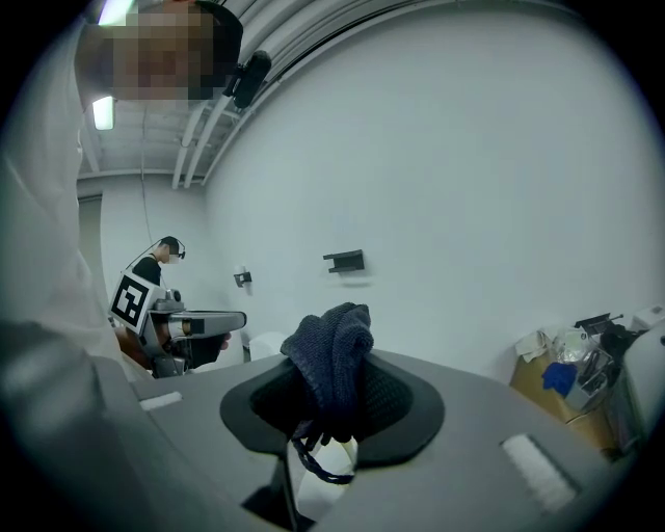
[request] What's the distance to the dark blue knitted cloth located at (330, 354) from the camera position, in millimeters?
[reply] 85 mm
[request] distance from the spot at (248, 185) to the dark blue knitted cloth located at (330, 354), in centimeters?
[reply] 153.5 cm
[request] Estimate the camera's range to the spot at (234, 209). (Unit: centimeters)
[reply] 138.4 cm
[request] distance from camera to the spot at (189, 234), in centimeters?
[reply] 170.6 cm
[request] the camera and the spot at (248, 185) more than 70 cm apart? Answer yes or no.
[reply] Yes
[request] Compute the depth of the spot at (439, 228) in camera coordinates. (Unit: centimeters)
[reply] 53.5 cm
